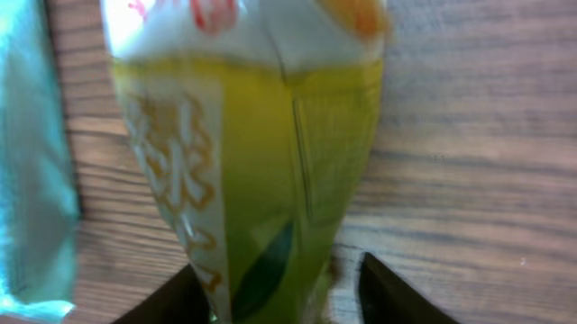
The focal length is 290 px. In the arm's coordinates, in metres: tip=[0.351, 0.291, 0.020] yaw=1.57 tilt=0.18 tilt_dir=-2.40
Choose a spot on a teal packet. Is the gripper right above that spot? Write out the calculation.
Teal packet: at (39, 199)
Where the gripper would land: (294, 226)
Error right in the picture ~ -0.097 m
Error up in the picture ~ 0.013 m
Picture right, in the arm's axes = (cos(yaw), sin(yaw)) = (cos(1.57), sin(1.57)) = (0.001, 1.000)
Picture up, in the arm's axes = (-sin(yaw), cos(yaw)) = (-1.000, 0.001)
Move = error right * picture right + error up * picture up = -0.097 * (0.001, 1.000) + 0.013 * (-1.000, 0.001) = (-0.013, -0.097) m
New position = tip + move = (0.351, 0.291) + (-0.013, -0.097) = (0.338, 0.194) m
Distance to move = sqrt((-0.013)**2 + (-0.097)**2) = 0.098 m
Lined up (within 0.02 m)? 0.098 >= 0.02, so no
